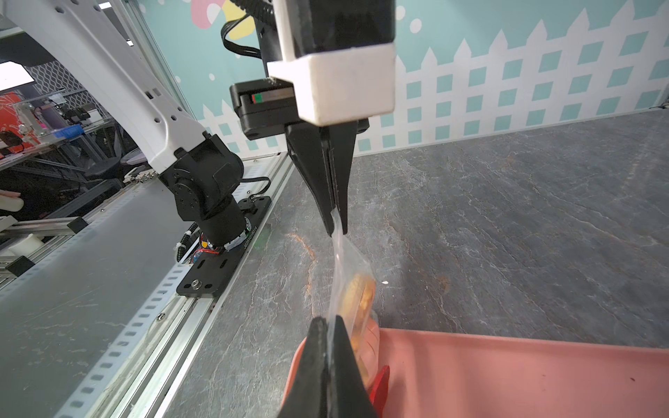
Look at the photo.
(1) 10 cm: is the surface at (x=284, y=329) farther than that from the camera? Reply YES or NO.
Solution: YES
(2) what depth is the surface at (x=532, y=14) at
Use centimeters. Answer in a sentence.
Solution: The depth is 40.4 cm.
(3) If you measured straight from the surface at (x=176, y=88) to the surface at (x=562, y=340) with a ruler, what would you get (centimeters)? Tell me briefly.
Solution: Best guess: 77.8 cm.
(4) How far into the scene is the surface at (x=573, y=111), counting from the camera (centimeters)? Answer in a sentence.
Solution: It's 47.2 cm away.
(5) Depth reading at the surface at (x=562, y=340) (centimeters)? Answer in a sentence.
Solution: That's 18.4 cm.
